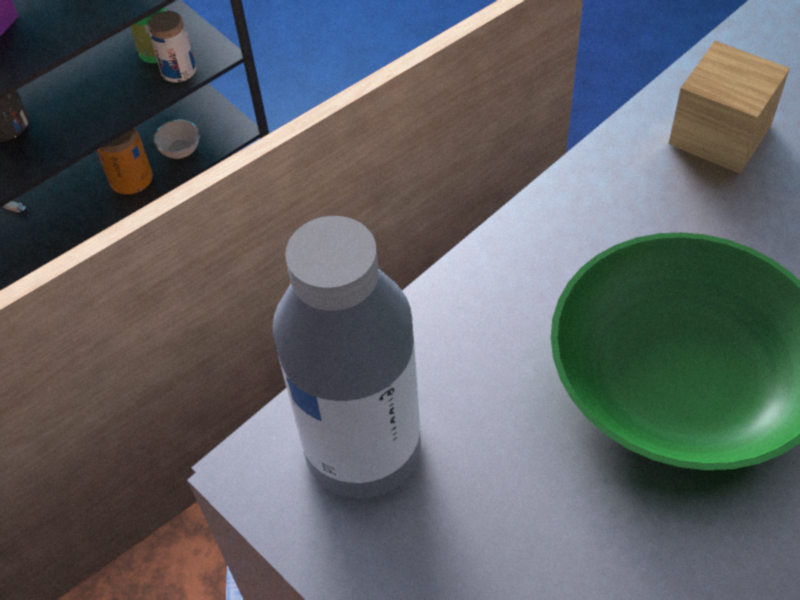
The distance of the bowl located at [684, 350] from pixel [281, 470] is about 185 mm.
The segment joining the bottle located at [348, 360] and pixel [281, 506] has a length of 108 mm.
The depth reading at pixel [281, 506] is 453 mm.
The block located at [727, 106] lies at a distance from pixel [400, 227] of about 878 mm.
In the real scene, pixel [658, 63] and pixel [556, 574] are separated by 2091 mm, point to point.
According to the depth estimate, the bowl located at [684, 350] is 483 mm from the camera.
